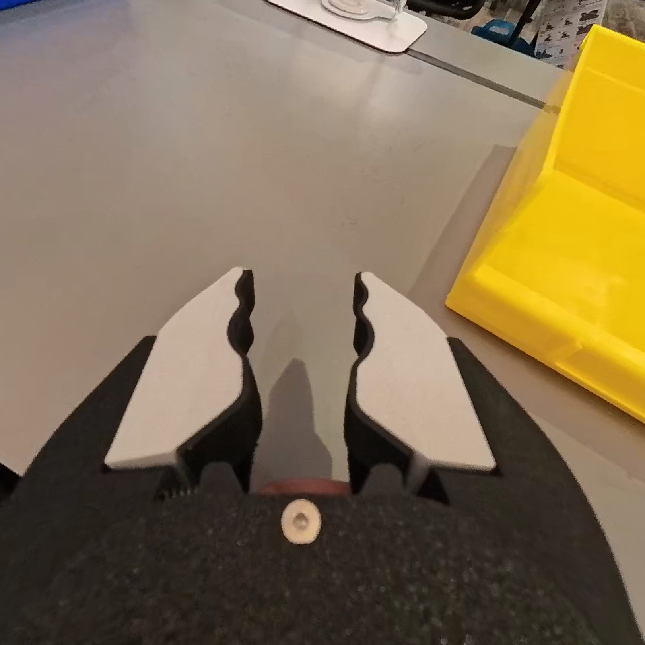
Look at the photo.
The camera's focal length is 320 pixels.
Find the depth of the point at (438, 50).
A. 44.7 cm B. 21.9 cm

A.

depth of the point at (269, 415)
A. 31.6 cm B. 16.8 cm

B.

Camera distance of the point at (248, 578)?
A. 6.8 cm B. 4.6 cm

B.

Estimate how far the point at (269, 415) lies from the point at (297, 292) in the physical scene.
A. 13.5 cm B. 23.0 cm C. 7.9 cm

C.

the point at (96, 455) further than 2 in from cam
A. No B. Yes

B.

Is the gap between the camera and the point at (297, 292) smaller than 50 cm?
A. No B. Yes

B.

